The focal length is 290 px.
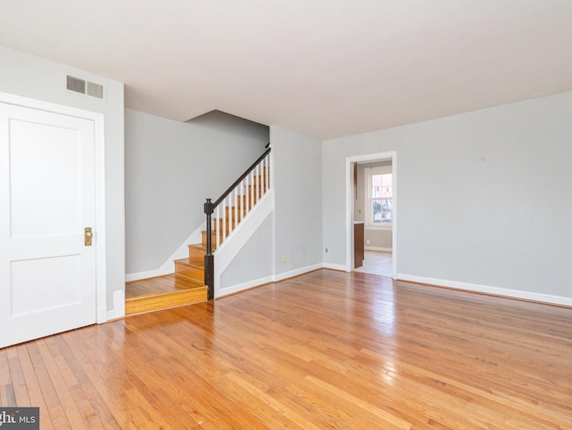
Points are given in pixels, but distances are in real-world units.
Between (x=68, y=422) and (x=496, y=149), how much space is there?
16.9 feet

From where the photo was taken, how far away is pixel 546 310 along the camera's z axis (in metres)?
3.37

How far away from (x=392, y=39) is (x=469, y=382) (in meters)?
2.64

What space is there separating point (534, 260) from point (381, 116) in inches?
110

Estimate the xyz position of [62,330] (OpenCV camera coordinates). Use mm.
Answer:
(-2148, 1115, 2843)

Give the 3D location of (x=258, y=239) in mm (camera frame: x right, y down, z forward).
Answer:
(-424, 383, 4615)

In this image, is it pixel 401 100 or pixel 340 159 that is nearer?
pixel 401 100

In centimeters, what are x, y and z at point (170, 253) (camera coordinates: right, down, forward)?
(-183, 61, 466)

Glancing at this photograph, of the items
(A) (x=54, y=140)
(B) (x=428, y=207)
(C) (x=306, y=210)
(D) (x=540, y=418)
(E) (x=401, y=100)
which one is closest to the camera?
(D) (x=540, y=418)

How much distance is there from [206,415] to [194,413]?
77mm

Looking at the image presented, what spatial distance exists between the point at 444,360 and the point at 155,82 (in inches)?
151

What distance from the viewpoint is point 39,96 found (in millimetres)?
2703

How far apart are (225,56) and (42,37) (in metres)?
1.45

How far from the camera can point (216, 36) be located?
7.67ft

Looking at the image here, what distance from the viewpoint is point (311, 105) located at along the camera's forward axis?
153 inches

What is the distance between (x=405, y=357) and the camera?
2.33 m

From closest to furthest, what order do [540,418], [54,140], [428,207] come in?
[540,418] < [54,140] < [428,207]

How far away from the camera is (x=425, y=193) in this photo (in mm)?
4627

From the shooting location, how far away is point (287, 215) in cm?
511

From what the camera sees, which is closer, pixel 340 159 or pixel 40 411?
pixel 40 411

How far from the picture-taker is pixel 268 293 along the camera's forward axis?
422 cm

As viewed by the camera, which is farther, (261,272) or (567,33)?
(261,272)

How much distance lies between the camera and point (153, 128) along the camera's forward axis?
440 cm
